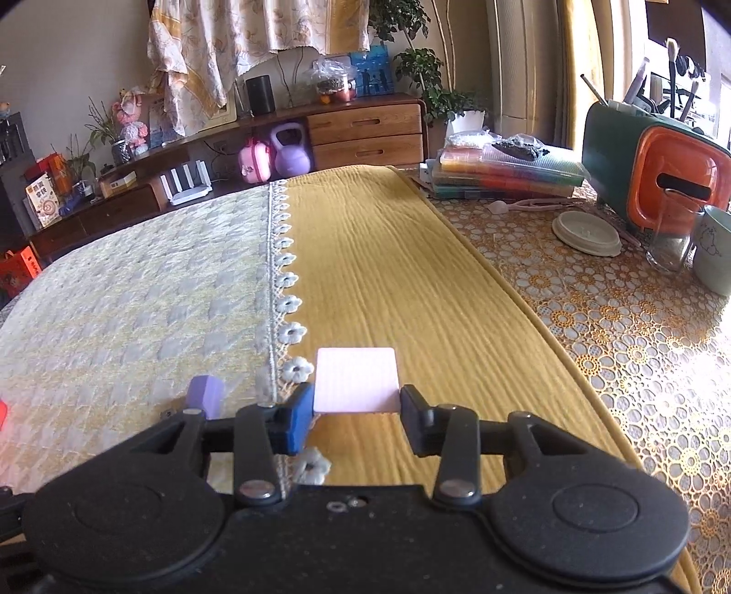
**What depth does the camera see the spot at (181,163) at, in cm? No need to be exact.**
148 cm

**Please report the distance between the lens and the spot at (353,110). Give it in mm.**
1279 mm

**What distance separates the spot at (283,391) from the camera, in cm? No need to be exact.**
20 cm

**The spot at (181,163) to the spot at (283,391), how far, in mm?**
1758 mm

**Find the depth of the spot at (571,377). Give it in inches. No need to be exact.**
7 in

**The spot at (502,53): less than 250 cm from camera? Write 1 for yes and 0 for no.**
1

